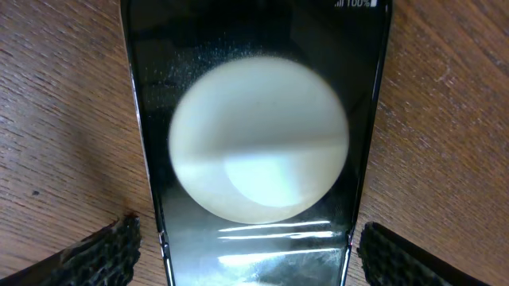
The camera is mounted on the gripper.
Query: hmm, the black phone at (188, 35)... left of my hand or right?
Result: left
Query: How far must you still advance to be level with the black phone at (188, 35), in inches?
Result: 0.3
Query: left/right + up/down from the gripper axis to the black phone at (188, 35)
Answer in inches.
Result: left by 0.7, then up by 2.7
